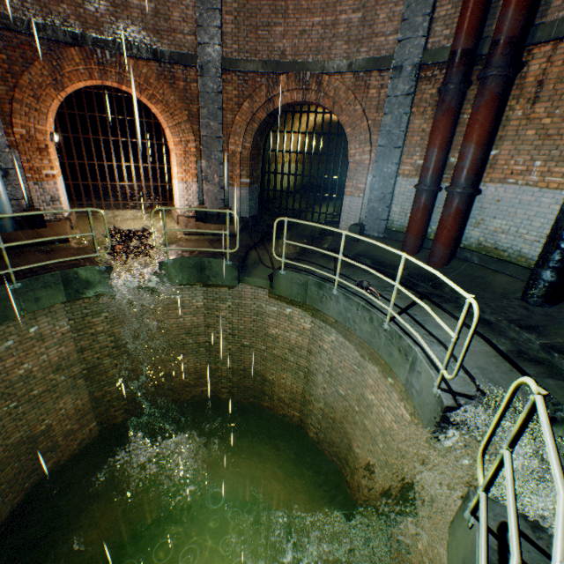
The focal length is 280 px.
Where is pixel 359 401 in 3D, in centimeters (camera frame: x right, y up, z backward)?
(174, -266, -629)

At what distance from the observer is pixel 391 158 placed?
761cm

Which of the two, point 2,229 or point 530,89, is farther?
point 2,229

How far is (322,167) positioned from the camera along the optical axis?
21.3 metres

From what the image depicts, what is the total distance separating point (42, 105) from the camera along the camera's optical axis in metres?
7.24

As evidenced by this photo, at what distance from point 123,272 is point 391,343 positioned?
633 centimetres

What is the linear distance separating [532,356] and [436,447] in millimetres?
1958

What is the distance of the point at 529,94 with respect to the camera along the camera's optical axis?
5.47 m

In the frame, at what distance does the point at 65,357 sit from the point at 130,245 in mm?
3315

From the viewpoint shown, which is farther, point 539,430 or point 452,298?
point 452,298

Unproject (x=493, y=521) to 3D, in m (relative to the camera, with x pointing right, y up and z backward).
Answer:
(1.66, -1.88, -2.21)

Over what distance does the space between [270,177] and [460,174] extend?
8036 millimetres

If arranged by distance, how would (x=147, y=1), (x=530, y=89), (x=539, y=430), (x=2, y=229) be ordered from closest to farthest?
(x=539, y=430) < (x=530, y=89) < (x=2, y=229) < (x=147, y=1)

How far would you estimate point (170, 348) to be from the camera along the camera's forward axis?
27.0 ft

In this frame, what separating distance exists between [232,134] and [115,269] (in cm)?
537

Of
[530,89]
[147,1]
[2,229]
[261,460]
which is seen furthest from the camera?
[261,460]

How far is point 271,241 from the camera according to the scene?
31.6ft

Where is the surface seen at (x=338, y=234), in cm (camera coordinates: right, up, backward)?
(181, 150, -896)

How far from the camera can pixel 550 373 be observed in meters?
3.83

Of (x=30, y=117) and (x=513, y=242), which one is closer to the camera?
(x=513, y=242)

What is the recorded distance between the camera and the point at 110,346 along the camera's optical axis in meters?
7.32

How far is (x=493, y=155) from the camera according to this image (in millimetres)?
6121

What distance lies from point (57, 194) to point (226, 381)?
738 cm
